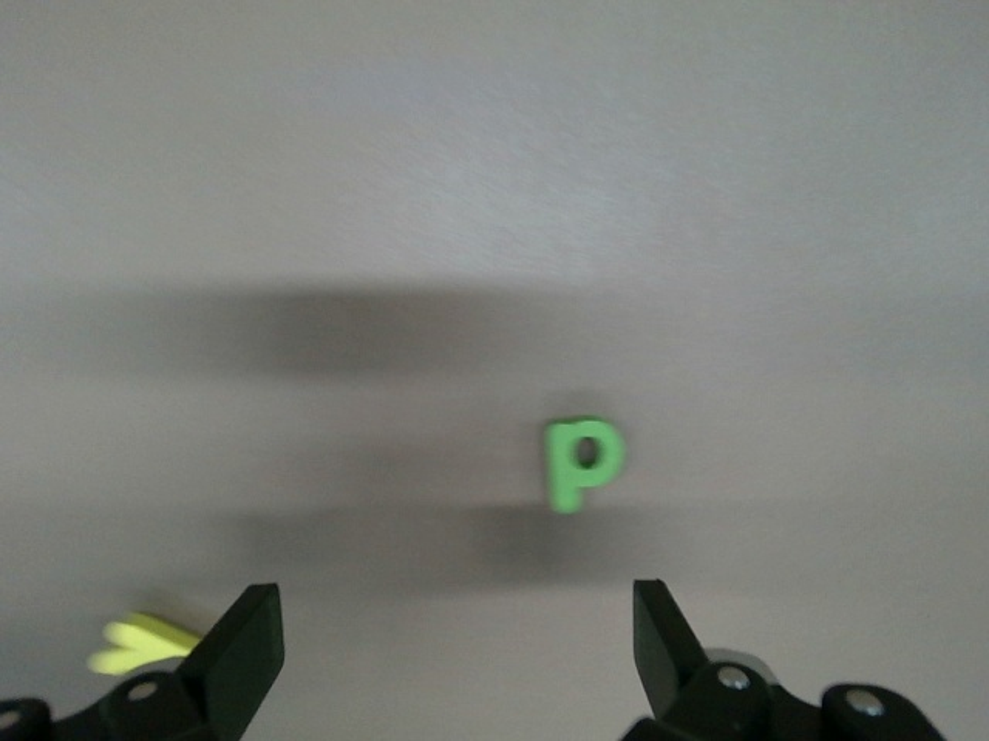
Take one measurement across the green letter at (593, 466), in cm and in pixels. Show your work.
Actual size ≈ 2.4 cm
Endpoints: (547, 466), (620, 466)
Apparent size = 620 - 547 = 73 px
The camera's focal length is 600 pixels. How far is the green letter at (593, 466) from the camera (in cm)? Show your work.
Distance = focal length * actual size / apparent size = 600 * 2.4 / 73 = 19.7 cm
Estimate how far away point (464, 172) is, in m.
0.18
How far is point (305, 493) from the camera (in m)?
0.20
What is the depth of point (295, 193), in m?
0.18
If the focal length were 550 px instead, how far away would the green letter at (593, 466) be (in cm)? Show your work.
Distance = focal length * actual size / apparent size = 550 * 2.4 / 73 = 18.1 cm
